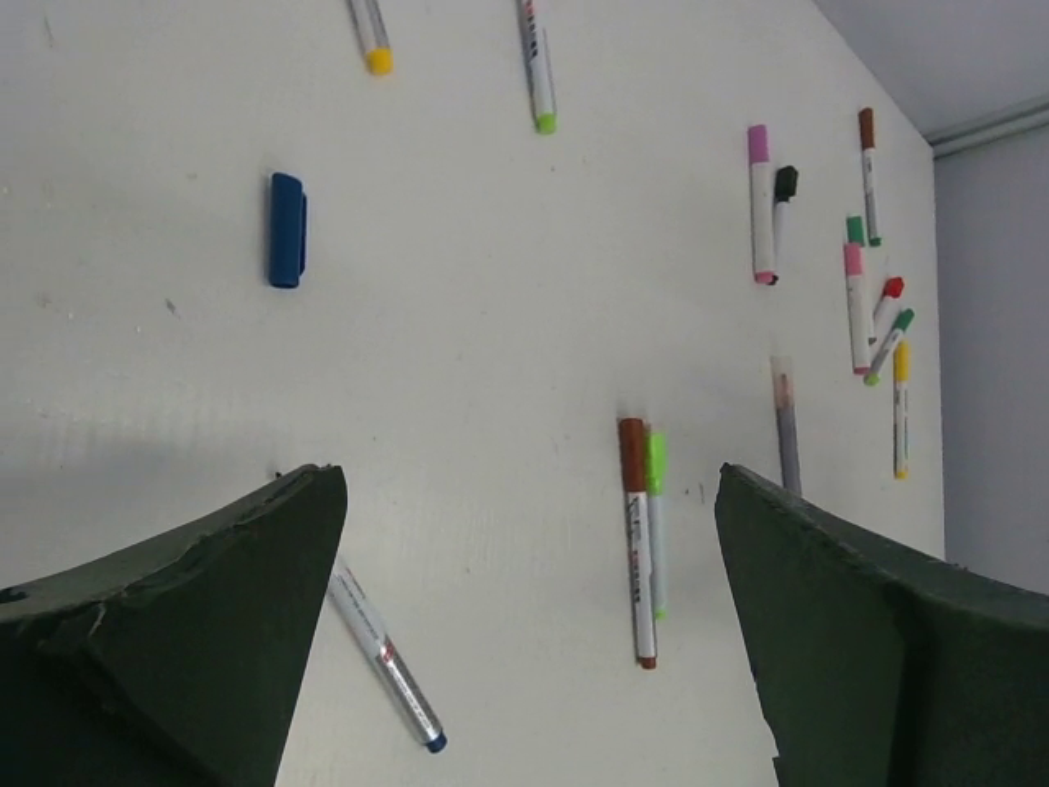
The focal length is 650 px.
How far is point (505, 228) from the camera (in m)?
0.321
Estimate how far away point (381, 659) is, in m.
0.259
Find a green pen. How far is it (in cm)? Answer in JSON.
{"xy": [656, 509], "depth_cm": 37.3}
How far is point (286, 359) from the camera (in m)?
0.243
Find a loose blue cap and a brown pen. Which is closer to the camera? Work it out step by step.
Loose blue cap: pixel (289, 228), depth ≈ 24.0 cm
Brown pen: pixel (633, 541), depth ≈ 36.2 cm
Compare the depths: 24.0 < 36.2
Closer: loose blue cap
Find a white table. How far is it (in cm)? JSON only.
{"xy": [492, 328], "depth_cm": 31.1}
